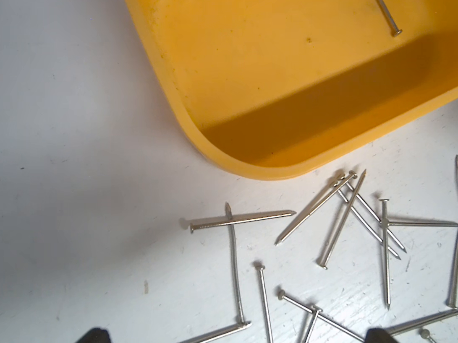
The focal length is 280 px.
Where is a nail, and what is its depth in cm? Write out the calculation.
Location: (341, 222)
Edge pixels: (321, 267), (364, 169)
Span in pixels = √((364 − 321)² + (267 − 169)²) = 107 px
True span ≈ 7.3 cm
Distance from the camera = focal length × true span / span in pixels = 280 × 7.3 / 107 = 19.1 cm
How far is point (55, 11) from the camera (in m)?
0.19
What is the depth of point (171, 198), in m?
0.19
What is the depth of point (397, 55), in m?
0.23
